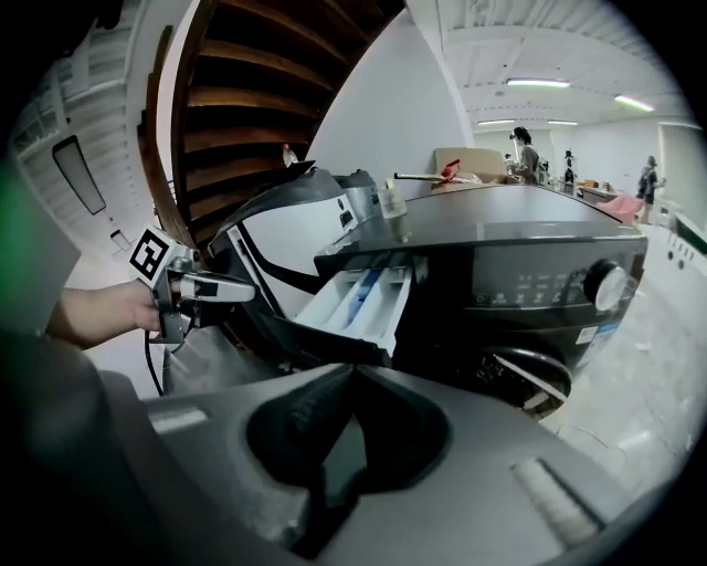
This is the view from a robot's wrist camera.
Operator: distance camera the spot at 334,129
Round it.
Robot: 50 inches
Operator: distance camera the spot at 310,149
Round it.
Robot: 57 inches
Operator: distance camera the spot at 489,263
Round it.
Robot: 7 inches
